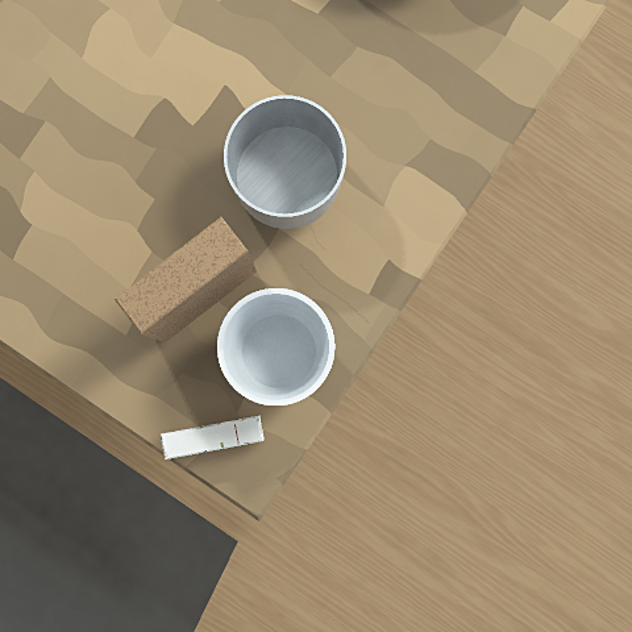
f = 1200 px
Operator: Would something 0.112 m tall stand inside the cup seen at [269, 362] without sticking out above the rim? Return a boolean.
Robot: False
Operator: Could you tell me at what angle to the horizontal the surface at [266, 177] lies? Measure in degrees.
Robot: Around 0°
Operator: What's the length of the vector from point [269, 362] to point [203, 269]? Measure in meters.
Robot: Around 0.097 m
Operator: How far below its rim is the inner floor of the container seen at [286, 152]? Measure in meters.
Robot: Around 0.054 m
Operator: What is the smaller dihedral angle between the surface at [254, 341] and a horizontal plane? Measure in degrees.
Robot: Around 0°
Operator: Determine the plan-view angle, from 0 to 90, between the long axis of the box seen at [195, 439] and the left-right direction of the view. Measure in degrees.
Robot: Around 11°
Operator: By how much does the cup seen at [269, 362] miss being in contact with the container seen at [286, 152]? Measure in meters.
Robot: Around 0.036 m
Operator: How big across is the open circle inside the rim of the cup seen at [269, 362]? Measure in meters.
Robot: Around 0.050 m
